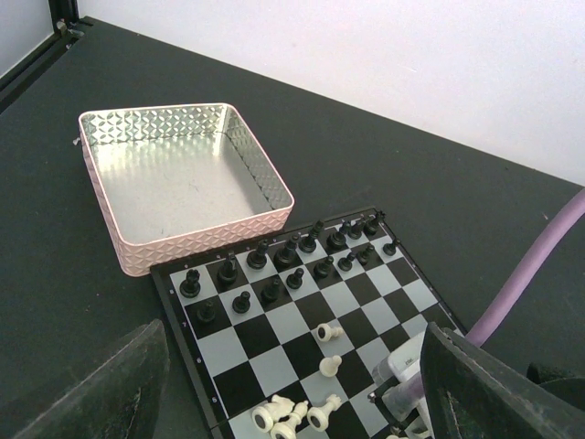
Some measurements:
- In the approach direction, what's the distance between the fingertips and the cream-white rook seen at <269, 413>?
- ~100 millimetres.
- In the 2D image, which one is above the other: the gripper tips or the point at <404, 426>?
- The gripper tips.
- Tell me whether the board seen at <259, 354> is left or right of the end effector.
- Left.
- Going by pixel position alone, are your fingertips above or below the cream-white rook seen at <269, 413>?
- Above.
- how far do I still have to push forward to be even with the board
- ~148 millimetres.
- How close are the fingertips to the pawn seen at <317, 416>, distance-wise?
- ~205 millimetres.
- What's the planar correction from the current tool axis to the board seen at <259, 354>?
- Left: 32 millimetres, then down: 156 millimetres.
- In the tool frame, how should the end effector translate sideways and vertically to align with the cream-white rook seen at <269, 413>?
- Left: 20 millimetres, then down: 165 millimetres.
